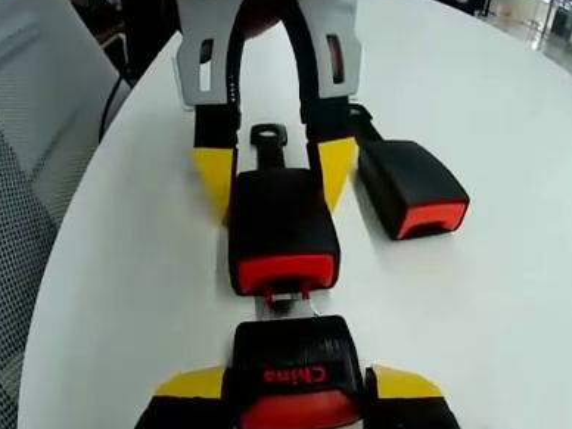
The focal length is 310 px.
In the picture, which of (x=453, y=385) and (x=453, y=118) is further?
(x=453, y=118)

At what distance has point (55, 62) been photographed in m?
0.22

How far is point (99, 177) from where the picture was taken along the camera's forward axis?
21.9cm

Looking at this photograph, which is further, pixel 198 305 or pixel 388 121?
pixel 388 121

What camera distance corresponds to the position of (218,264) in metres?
0.17

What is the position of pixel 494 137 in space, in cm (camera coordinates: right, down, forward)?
(21.3, -8.3, 26.4)

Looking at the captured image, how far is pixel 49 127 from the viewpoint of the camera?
213 mm

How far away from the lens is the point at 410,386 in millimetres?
84

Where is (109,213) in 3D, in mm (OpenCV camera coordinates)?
(-122, -3, 193)

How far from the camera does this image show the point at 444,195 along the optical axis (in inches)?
6.33

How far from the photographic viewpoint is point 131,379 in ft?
0.39

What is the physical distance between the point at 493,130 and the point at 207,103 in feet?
0.96

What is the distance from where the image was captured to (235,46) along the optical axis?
0.14 m

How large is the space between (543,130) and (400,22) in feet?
1.27

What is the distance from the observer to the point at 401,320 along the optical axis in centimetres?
14.7

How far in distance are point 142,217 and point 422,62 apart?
16.08 inches

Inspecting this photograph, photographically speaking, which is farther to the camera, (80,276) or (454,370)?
(80,276)

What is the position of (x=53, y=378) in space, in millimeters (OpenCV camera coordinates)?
(-121, 82, 112)

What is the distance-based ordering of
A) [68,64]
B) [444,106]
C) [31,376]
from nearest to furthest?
1. [31,376]
2. [68,64]
3. [444,106]

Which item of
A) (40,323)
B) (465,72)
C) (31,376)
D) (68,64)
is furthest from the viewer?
(465,72)

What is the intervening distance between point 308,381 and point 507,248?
17.5cm

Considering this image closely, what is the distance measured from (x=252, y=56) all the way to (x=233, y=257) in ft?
1.13

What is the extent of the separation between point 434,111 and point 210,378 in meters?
0.31
